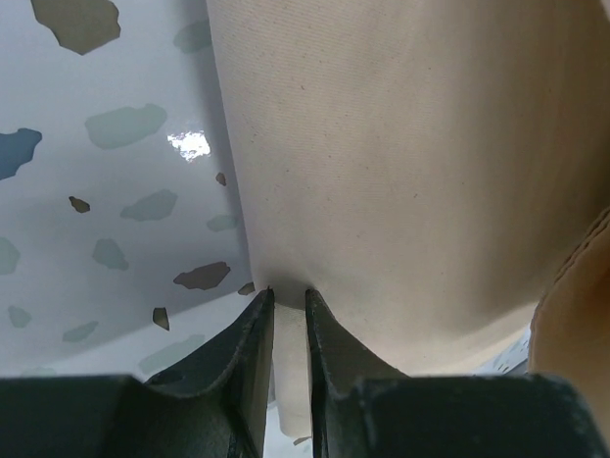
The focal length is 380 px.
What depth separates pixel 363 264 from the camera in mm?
173

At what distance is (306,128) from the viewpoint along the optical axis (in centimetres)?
13.1

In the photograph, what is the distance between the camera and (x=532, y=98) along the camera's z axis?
0.568 feet

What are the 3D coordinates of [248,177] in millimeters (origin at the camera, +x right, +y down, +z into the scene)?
(-19, -18, 130)

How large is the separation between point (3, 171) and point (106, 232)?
0.030m

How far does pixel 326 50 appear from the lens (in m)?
0.119

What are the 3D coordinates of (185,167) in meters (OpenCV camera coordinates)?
(-0.037, -0.019, 0.120)

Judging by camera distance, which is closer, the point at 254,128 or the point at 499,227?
the point at 254,128

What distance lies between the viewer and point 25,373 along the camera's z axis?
4.84 inches

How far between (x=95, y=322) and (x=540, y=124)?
0.211m

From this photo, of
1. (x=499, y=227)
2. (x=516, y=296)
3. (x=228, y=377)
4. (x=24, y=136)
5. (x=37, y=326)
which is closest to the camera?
(x=228, y=377)

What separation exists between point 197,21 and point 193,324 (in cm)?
10.7

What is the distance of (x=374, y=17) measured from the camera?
0.120 m

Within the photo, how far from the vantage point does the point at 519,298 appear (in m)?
0.241

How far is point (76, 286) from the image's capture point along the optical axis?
119mm

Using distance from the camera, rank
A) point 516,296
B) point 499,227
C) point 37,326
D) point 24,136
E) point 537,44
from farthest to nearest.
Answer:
point 516,296, point 499,227, point 537,44, point 37,326, point 24,136

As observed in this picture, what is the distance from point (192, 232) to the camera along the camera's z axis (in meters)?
0.132

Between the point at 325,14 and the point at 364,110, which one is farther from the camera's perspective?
the point at 364,110

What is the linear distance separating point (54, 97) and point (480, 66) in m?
0.149

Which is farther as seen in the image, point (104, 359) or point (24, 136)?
point (104, 359)

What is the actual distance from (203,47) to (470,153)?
12.3 centimetres

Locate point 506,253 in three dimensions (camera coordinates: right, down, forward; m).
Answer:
(0.116, 0.014, 0.217)

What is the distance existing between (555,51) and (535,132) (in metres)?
0.036
